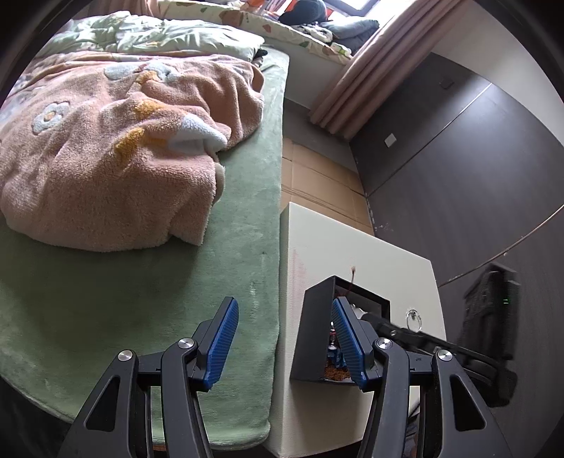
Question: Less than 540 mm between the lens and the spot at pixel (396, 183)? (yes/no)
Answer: No

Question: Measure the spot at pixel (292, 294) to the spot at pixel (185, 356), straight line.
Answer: 204 mm

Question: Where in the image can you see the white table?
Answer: (388, 254)

